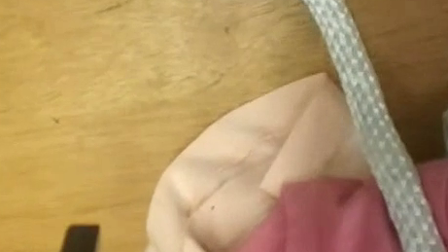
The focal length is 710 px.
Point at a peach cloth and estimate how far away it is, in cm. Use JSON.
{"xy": [284, 140], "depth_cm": 29.6}
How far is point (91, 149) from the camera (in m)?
0.324
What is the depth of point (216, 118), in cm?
30.9
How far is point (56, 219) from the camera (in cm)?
33.4
